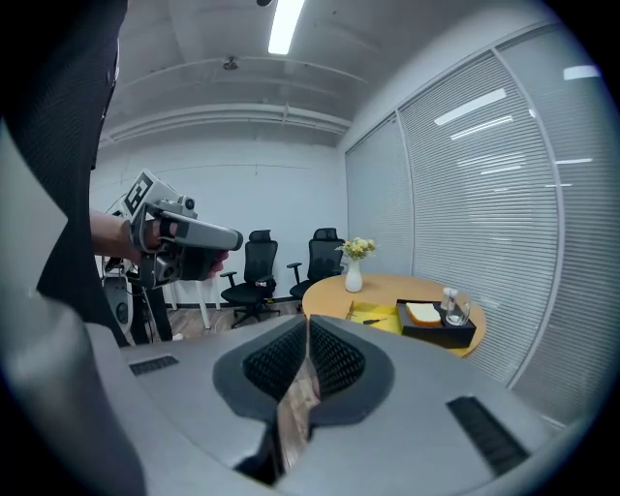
Tell me how far into the scene the box at <374, 314> sits, measured from the camera. Answer in a sentence.
It's 0.58 metres away.
Nearer to camera: the spot at pixel <422, 129>, or the spot at pixel <319, 265>? Answer in a sentence.
The spot at pixel <422, 129> is closer to the camera.
Relative to the camera, is the spot at pixel <193, 316> farther off than the spot at pixel <324, 141>? Return a boolean.
False
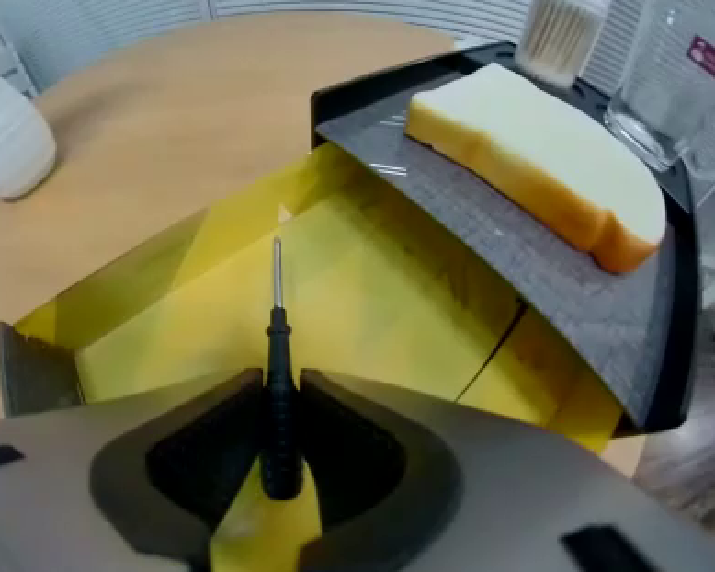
Tell me how far into the scene the yellow box at <423, 297> sits, measured from the camera. Answer in a sentence.
It's 0.16 metres away.
Nearer to camera: the spot at pixel <497, 125>, or the spot at pixel <504, 359>? Answer in a sentence.
The spot at pixel <497, 125> is closer to the camera.
Relative to the camera, is the spot at pixel <508, 68> farther off than the spot at pixel <517, 100>? Return a boolean.
True
